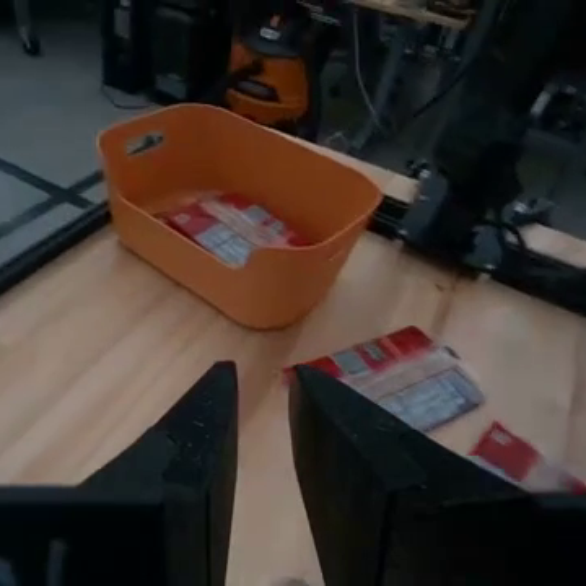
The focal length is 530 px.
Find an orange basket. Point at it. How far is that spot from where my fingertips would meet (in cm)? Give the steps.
Where the fingertips would meet: at (270, 390), depth: about 11.0 cm
Orange basket: at (188, 148), depth: about 66.2 cm
Ahead = object depth - fingertip depth = 66.2 - 11.0 = 55.2 cm
Right of the fingertips: about -5.2 cm
Down from the fingertips: about -20.6 cm
Distance = sqrt(ahead^2 + right^2 + down^2) = sqrt(55.2^2 + (-5.2)^2 + (-20.6)^2) = 59.1 cm
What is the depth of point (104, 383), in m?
0.462
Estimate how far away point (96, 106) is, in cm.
308.1
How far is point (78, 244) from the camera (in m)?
0.605
